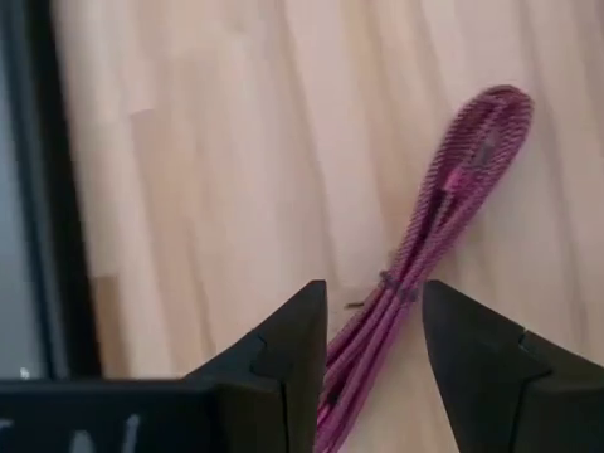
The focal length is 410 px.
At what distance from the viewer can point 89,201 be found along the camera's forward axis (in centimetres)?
22.7

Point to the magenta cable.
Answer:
(438, 239)

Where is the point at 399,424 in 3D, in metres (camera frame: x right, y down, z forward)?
(0.039, 0.080, 0.159)

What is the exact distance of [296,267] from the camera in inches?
7.08

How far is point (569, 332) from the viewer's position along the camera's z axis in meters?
0.138

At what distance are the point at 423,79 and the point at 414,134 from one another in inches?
0.88

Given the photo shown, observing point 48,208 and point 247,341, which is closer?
point 247,341

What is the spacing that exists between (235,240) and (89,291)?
90mm

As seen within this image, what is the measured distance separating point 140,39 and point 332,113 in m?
0.117

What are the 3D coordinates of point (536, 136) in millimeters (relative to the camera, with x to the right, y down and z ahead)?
(88, -34, 145)

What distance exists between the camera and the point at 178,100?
0.684 feet

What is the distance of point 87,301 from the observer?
22.1cm

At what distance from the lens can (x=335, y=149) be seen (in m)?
0.175

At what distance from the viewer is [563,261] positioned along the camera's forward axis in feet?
0.458

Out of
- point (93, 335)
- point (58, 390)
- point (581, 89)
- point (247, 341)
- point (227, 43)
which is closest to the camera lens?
point (58, 390)

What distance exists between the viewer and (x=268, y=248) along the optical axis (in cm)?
18.5

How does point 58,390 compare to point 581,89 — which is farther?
point 581,89

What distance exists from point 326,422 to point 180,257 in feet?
0.337
